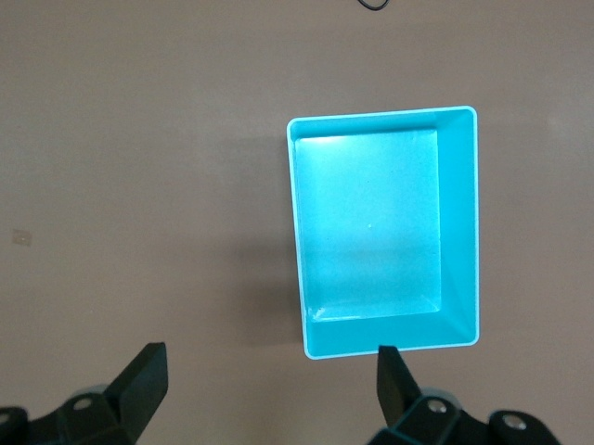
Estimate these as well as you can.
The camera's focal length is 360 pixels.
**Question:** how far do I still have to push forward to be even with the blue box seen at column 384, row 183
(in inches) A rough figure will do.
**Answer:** roughly 16 inches

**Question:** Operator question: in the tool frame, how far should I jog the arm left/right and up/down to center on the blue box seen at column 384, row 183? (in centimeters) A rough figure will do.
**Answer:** right by 15 centimeters, then up by 8 centimeters

